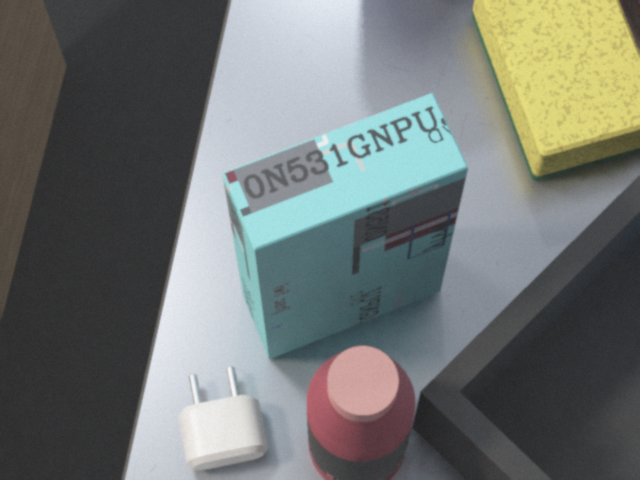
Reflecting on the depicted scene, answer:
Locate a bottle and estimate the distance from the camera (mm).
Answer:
(359, 415), 666 mm

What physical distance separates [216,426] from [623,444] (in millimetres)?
201

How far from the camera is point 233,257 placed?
82.2 centimetres

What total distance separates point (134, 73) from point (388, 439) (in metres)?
1.15

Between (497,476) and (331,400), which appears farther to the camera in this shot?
(497,476)

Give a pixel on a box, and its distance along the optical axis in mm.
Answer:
(346, 223), 657 mm

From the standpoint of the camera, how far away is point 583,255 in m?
0.74

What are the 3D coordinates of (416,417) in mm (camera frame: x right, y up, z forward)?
(47, -86, 768)

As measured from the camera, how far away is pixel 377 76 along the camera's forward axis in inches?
33.70

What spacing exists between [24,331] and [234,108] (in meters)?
0.90

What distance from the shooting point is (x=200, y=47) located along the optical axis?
179.8 centimetres

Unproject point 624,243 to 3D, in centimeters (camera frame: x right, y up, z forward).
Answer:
(15.3, -0.2, 80.0)

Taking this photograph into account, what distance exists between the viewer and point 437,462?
787 mm

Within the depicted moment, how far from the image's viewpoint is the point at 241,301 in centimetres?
81.5

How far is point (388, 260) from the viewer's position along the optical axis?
0.73 m

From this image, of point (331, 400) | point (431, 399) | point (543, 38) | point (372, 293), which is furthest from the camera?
point (543, 38)

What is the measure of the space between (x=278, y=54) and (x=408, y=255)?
0.18 m

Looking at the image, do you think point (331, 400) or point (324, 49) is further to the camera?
point (324, 49)

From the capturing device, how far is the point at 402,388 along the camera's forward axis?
69.5 centimetres
